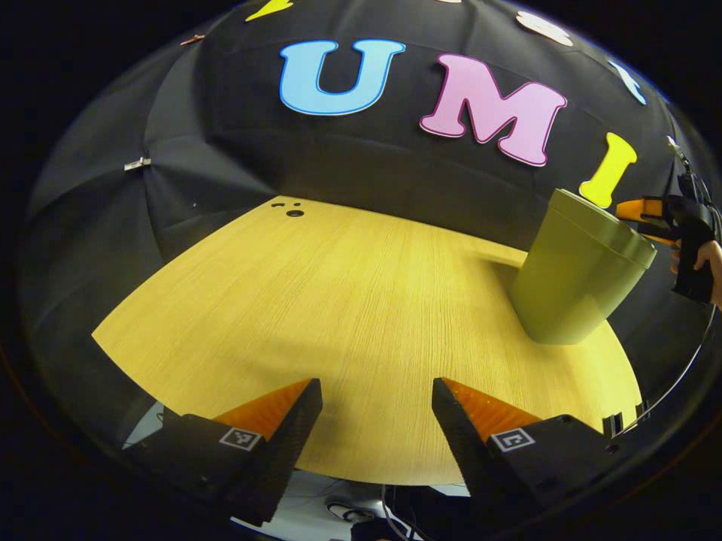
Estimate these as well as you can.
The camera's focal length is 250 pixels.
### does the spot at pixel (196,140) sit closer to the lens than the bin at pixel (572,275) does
No.

